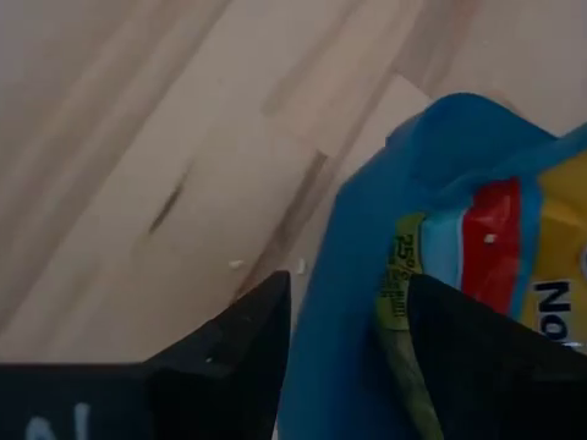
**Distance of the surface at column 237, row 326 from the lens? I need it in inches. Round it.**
3 inches

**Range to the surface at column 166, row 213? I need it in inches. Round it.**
6 inches

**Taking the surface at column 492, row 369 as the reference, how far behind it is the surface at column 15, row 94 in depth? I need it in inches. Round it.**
3 inches

